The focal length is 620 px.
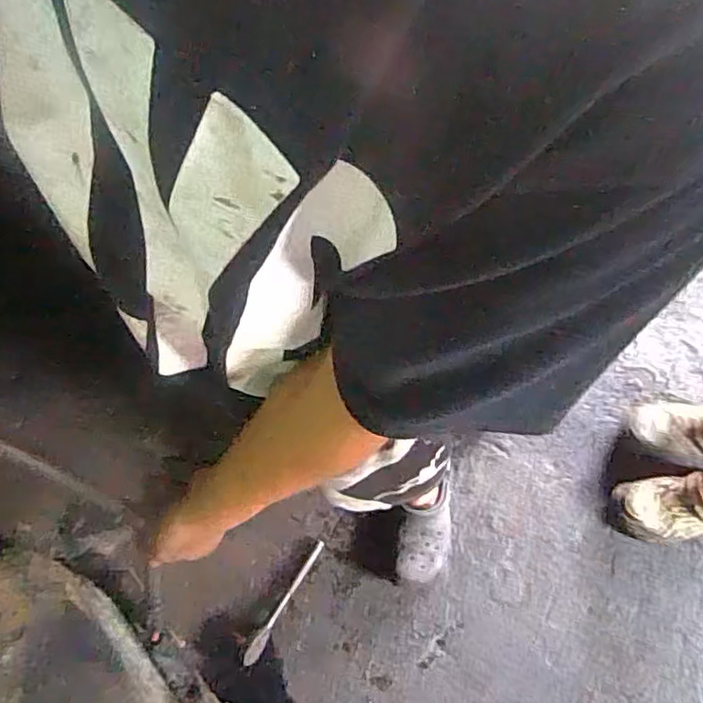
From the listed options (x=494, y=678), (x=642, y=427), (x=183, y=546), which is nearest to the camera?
(x=183, y=546)

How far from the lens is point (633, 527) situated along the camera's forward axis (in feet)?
3.88

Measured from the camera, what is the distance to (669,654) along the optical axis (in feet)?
3.67

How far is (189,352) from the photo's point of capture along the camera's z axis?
0.41 meters

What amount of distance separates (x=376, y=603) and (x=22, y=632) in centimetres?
80.5

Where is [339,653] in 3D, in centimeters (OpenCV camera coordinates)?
(-2.3, 55.2, 113.0)

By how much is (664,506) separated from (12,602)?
43.13 inches

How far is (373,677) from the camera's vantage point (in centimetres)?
110.8

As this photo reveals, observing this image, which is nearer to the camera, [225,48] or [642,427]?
[225,48]

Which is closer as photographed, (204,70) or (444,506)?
(204,70)

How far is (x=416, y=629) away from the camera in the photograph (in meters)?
1.13

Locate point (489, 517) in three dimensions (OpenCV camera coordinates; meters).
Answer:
(0.270, 0.325, 1.210)

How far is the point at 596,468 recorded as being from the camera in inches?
48.63

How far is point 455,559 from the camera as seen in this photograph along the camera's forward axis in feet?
3.85

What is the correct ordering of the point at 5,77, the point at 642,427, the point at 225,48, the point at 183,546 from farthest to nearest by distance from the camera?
the point at 642,427, the point at 183,546, the point at 5,77, the point at 225,48

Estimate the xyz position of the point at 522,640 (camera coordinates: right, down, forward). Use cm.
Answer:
(31.2, 52.8, 112.8)

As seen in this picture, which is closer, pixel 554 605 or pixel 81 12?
pixel 81 12

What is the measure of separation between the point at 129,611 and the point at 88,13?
0.64 m

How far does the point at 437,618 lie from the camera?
1.14m

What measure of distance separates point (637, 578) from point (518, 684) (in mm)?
300

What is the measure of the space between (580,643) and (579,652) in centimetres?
1.4

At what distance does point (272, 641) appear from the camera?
3.735 feet

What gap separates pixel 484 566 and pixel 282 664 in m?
0.41
